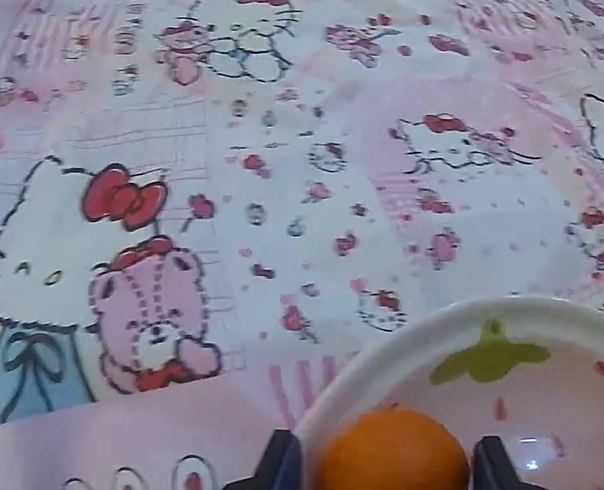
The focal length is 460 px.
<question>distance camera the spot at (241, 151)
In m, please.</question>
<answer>0.211 meters</answer>
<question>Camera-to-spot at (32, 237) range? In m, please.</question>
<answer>0.179 meters</answer>
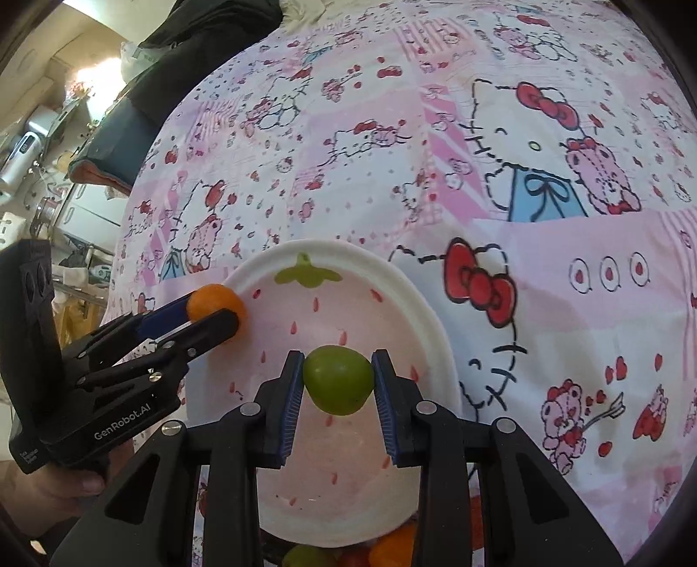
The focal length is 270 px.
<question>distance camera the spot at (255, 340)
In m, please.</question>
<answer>0.195 meters</answer>
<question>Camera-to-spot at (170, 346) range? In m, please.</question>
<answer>0.116 meters</answer>
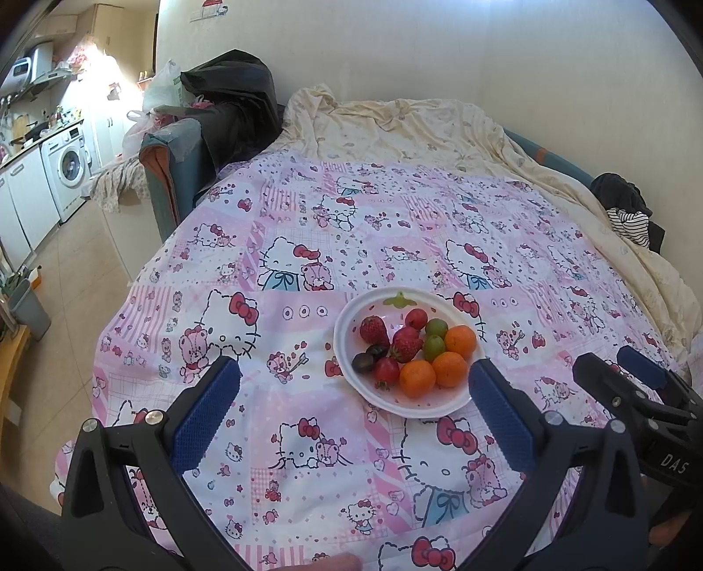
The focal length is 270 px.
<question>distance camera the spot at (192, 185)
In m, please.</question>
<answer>0.461 meters</answer>
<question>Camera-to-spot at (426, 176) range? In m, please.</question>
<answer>0.811 meters</answer>
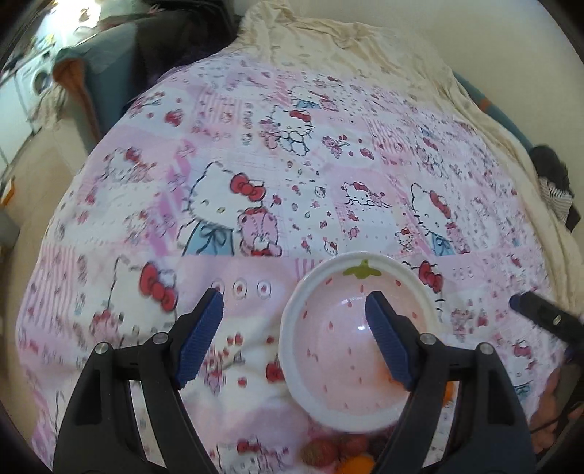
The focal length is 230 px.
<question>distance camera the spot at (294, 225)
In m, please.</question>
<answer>0.253 meters</answer>
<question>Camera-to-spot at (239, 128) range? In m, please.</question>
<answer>0.311 meters</answer>
